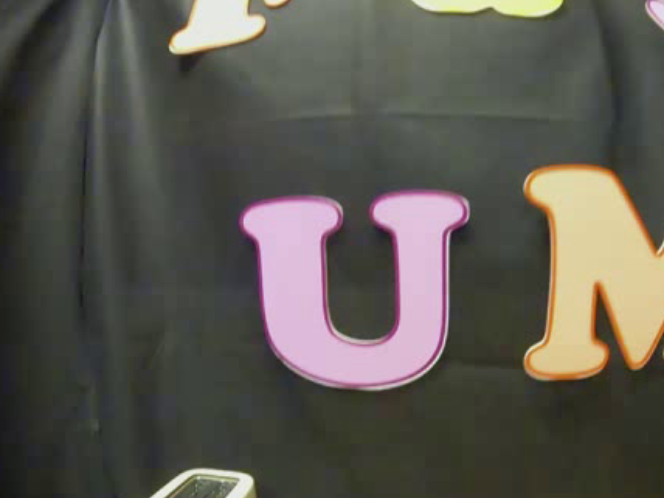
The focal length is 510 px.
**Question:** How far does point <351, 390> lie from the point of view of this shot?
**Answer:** Point <351, 390> sits about 64.4 centimetres away.

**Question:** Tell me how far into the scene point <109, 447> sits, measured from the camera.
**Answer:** Depth: 70.1 centimetres.

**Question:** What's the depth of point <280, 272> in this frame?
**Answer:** Close to 68.2 centimetres.

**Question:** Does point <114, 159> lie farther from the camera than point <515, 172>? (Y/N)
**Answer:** Y

